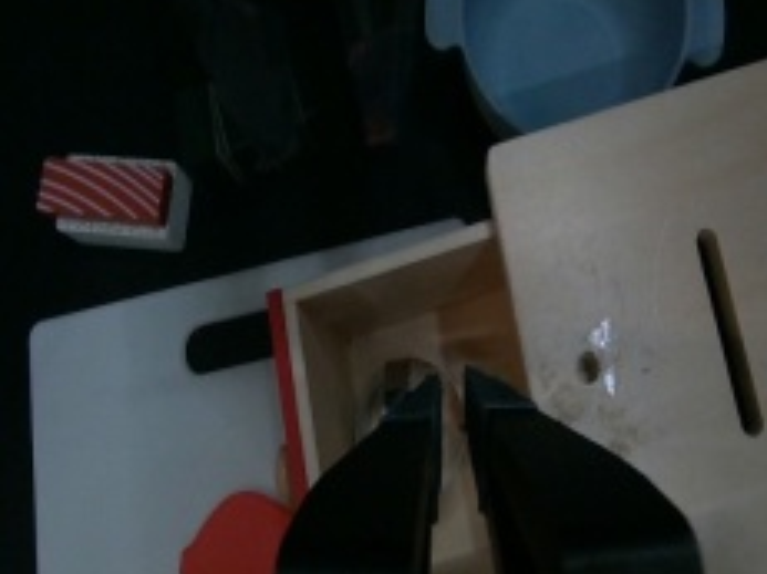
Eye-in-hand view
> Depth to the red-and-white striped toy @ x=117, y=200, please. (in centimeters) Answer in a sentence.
The distance between the lens and the red-and-white striped toy @ x=117, y=200 is 29.3 centimeters.
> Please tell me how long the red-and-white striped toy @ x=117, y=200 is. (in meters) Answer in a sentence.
In the real world, the longest dimension of the red-and-white striped toy @ x=117, y=200 is about 0.083 meters.
